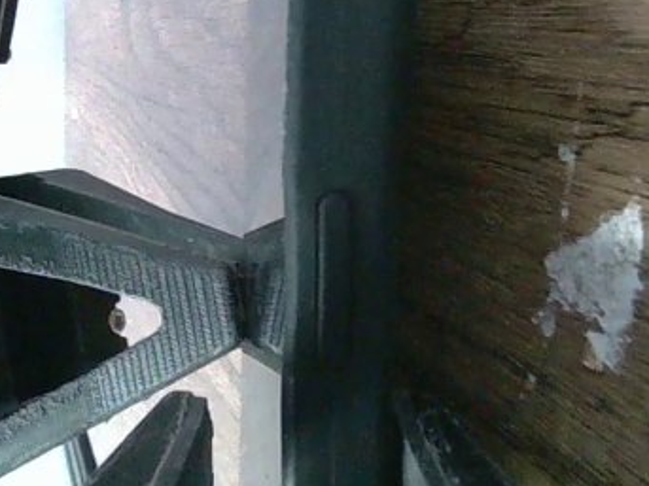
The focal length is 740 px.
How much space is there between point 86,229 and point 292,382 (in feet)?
0.247

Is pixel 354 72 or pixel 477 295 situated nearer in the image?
pixel 354 72

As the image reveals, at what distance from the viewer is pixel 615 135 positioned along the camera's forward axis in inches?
3.38

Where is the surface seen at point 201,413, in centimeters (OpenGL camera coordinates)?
(-1.4, -2.0, -8.7)

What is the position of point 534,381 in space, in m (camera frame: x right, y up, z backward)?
(0.028, -0.018, -0.102)

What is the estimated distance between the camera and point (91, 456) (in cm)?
49.0

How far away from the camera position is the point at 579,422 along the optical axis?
0.095 metres

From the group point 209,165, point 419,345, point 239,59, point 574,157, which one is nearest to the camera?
point 574,157

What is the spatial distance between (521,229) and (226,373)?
0.465 ft

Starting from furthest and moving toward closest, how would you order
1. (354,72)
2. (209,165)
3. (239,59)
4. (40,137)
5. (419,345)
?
1. (40,137)
2. (209,165)
3. (239,59)
4. (419,345)
5. (354,72)

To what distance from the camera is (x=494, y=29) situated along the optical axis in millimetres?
102

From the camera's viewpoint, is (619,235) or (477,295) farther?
(477,295)

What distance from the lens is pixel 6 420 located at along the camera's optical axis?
0.144 m

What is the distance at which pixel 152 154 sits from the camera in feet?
0.952

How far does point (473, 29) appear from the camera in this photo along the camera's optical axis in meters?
0.106

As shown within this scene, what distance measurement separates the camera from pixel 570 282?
0.094 m

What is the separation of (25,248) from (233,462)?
108 mm

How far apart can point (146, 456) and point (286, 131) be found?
3.5 centimetres

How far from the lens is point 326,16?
70 millimetres

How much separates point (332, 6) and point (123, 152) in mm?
288

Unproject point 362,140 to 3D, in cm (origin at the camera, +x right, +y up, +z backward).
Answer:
(0.4, 1.0, -7.3)

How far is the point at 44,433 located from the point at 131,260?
0.039m

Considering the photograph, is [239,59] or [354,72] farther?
[239,59]
